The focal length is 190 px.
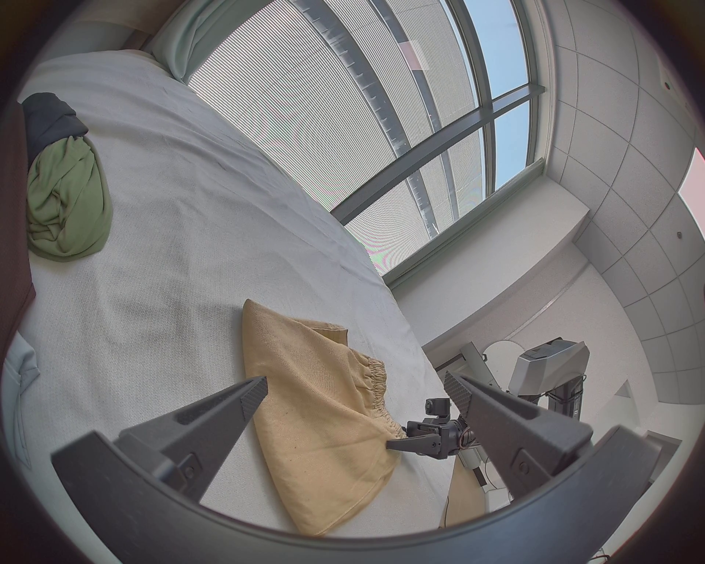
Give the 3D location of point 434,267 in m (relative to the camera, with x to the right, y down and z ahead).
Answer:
(0.927, -0.168, 2.032)

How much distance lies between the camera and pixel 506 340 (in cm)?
200.1

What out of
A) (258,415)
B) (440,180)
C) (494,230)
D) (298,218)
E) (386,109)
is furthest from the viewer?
(494,230)

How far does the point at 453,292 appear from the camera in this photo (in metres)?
1.870

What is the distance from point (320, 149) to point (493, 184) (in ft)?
6.644

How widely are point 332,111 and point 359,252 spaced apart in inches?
35.13

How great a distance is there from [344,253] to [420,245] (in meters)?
1.462

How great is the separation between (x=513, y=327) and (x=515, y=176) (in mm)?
1911

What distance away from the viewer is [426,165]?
132.4 centimetres

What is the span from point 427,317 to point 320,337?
1910 millimetres

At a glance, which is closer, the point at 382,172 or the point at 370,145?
the point at 370,145

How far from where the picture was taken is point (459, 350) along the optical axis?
6.867 ft

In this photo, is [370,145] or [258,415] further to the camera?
[370,145]

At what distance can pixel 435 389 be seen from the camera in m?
0.725

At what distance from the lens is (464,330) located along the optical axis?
6.955ft

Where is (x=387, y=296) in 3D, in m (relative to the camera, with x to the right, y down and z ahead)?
(0.218, 0.086, 1.161)

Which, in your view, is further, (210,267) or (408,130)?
(408,130)

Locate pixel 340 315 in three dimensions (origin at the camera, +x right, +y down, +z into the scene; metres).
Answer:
(-0.026, 0.077, 0.442)

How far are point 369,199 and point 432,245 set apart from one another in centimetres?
97.1

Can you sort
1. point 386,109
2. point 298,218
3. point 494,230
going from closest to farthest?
point 298,218
point 386,109
point 494,230

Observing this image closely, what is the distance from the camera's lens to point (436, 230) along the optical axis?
1968mm

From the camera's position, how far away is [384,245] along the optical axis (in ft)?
6.010

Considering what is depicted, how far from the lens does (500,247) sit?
1.730 metres
